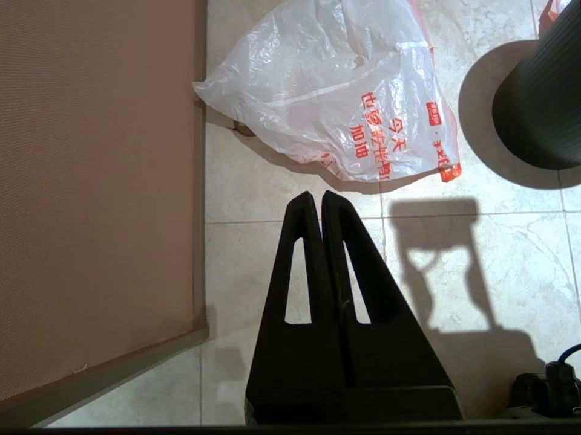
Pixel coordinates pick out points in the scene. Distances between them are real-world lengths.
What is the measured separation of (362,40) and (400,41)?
0.205ft

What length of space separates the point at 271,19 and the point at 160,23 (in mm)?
218

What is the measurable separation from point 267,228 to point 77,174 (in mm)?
371

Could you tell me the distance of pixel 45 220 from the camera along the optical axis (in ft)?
0.97

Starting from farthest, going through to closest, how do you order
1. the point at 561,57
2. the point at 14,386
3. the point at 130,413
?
the point at 130,413, the point at 561,57, the point at 14,386

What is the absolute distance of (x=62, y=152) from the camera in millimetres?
318

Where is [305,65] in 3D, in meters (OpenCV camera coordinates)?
(0.025, -0.258, 0.674)

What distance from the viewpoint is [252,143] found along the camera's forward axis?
70.6 cm

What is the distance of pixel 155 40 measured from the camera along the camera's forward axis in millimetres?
513

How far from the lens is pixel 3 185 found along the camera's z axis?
10.25 inches

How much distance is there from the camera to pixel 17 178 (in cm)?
27.2

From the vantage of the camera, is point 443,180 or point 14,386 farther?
point 443,180

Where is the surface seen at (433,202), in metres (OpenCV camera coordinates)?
(0.242, -0.026, 0.679)

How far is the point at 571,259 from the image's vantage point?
2.156 feet

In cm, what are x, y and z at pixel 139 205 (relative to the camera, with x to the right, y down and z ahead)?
(-17.1, -1.3, 44.2)

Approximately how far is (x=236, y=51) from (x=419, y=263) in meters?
0.47

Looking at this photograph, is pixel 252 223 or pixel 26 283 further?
pixel 252 223

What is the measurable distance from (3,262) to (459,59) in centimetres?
76.1

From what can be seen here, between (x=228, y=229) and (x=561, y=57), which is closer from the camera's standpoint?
(x=561, y=57)

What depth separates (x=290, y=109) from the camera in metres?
0.65

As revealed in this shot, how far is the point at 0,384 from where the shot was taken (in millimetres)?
255

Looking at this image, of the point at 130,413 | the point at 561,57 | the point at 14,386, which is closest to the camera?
the point at 14,386

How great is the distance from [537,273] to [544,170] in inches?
7.03
